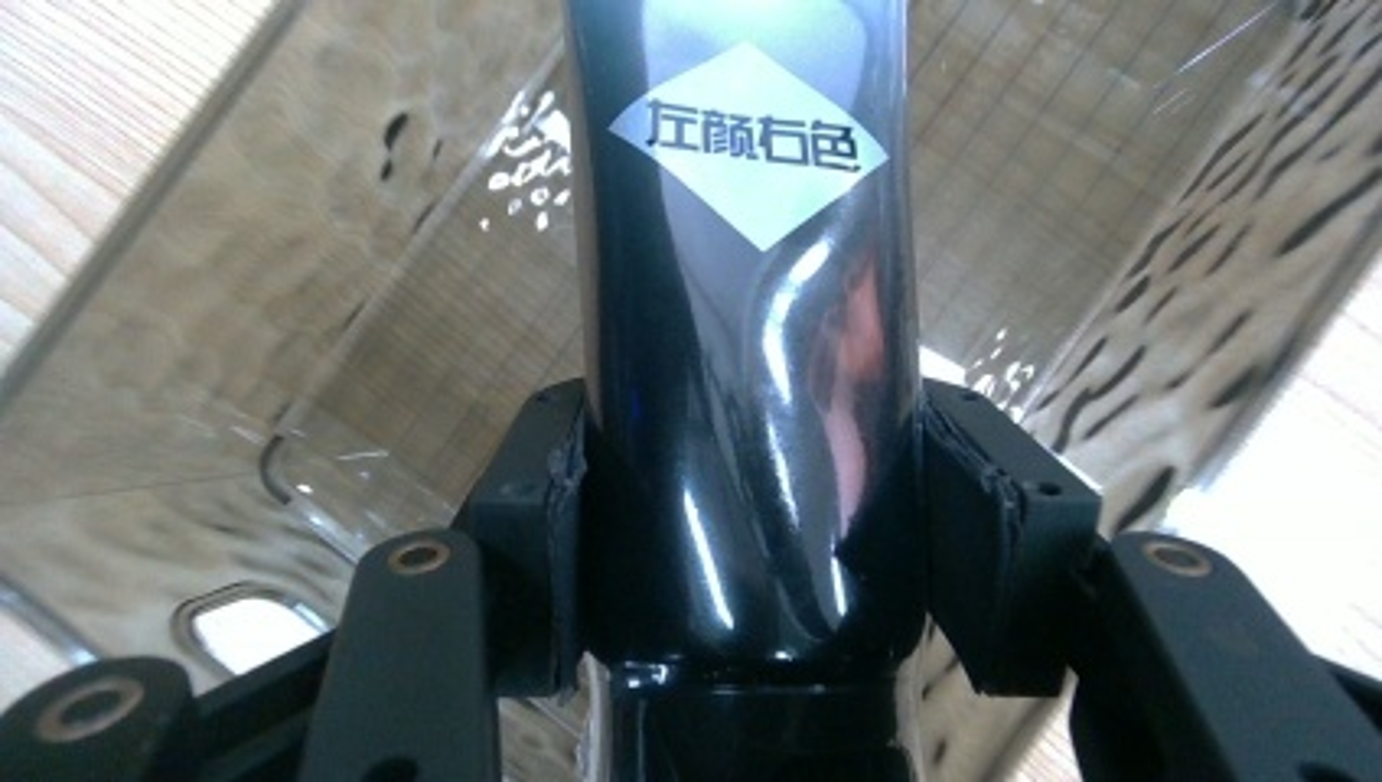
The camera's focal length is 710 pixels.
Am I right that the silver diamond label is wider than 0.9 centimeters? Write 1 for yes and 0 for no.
1
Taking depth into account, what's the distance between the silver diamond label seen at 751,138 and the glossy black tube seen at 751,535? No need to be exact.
About 4 centimeters
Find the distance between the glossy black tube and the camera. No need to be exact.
About 8 centimeters
